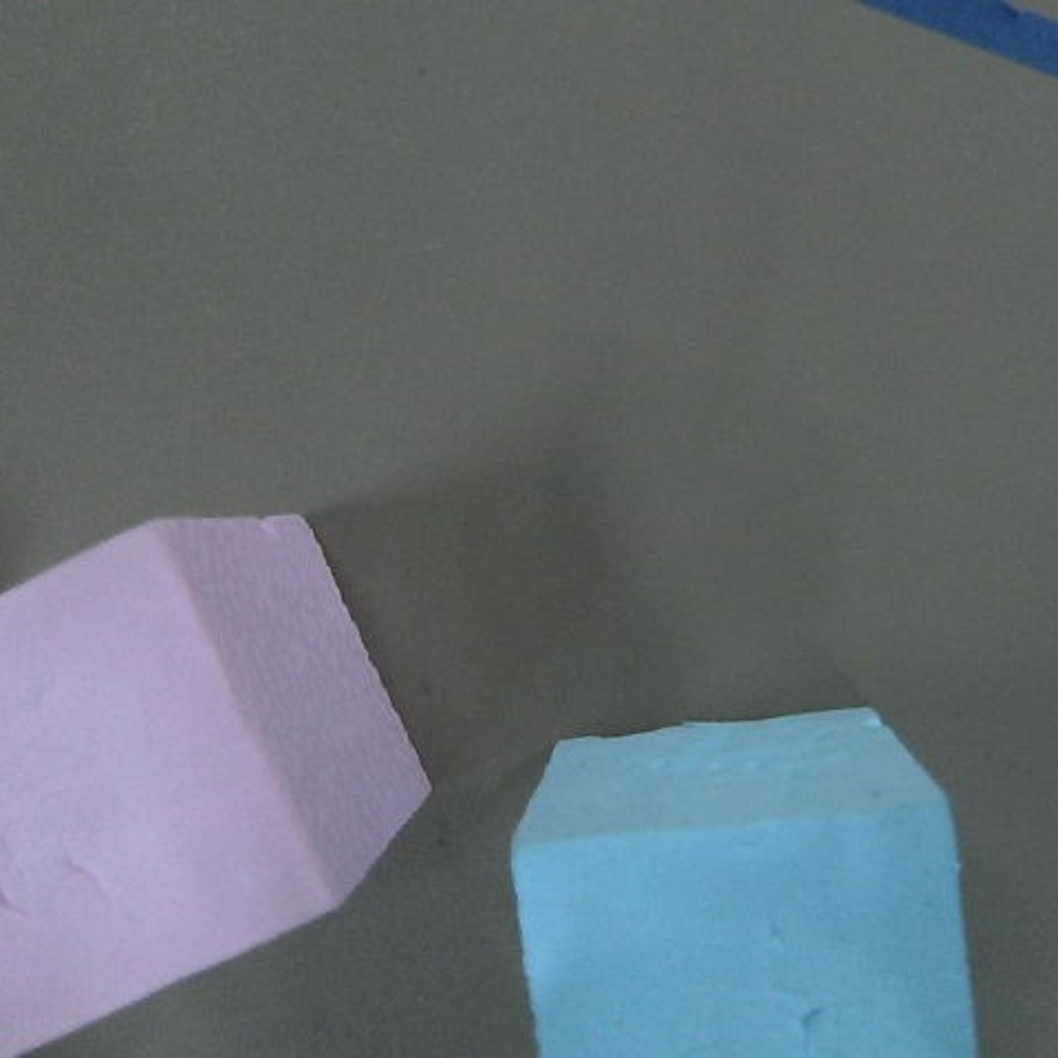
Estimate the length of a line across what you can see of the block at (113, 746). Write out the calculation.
Physical span ≈ 5.8 cm
Opposite edges: (36, 578), (212, 961)
Apparent span = √((212 - 36)² + (961 - 578)²) = 422 px
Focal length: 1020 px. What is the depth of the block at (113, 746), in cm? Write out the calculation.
Distance from the camera = focal length · physical span / apparent span = 1020 · 5.8 / 422 = 14.0 cm
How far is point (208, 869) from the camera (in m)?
0.140
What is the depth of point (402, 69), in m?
0.196
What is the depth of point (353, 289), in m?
0.197
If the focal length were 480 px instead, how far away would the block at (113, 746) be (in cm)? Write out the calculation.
Distance from the camera = focal length · physical span / apparent span = 480 · 5.8 / 422 = 6.6 cm
